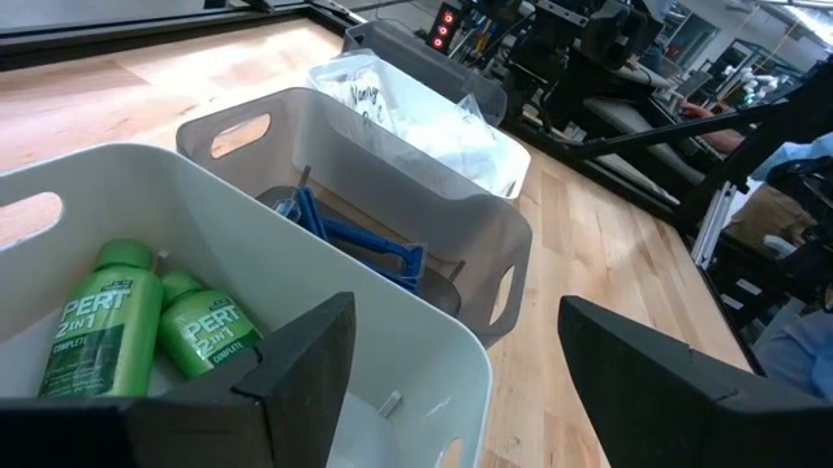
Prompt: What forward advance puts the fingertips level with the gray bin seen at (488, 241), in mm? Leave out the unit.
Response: 219

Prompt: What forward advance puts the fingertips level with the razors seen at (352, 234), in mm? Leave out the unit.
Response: 191

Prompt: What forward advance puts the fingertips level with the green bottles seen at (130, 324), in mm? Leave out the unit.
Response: 72

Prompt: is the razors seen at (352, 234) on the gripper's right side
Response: no

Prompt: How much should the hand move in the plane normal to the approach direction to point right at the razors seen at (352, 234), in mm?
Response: 60 left; 47 down

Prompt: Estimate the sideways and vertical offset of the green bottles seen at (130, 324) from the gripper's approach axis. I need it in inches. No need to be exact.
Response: 6 left; 2 down

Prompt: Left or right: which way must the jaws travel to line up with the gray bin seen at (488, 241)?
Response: right

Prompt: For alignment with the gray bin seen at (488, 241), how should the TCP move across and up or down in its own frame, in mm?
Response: 44 right; 62 down

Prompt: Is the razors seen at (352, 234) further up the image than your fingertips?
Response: yes

